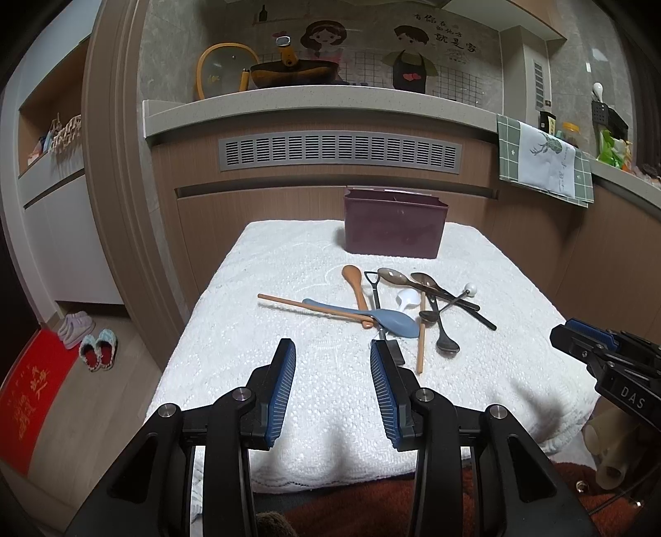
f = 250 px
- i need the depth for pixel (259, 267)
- 42.2 centimetres
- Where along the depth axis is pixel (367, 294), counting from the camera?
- 36.5 centimetres
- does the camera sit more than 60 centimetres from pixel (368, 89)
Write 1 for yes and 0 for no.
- 0
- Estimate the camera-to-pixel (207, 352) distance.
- 26.2 centimetres
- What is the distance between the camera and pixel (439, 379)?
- 23.4 centimetres
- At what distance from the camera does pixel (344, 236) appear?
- 53.3 centimetres
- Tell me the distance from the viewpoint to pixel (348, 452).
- 17.5 centimetres
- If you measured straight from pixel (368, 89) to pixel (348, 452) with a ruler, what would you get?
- 61.2 centimetres
